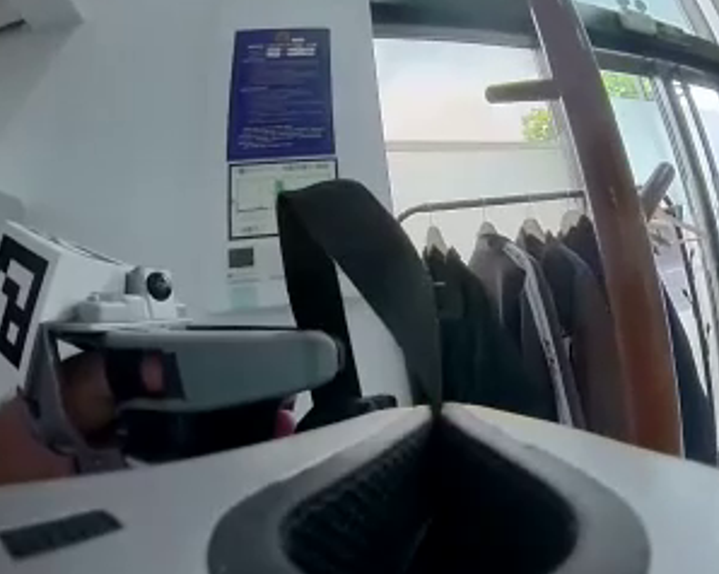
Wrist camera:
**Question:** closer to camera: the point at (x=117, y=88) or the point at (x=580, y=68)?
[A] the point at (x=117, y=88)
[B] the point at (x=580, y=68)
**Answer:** B

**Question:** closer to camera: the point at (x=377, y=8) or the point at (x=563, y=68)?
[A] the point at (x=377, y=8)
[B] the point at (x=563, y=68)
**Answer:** B

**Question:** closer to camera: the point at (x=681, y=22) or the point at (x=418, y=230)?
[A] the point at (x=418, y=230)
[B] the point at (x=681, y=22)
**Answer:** A

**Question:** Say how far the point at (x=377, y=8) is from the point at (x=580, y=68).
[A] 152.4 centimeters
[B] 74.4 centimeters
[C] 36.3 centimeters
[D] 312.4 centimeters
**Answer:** A

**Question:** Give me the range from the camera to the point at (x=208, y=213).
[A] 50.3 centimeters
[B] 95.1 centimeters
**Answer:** B

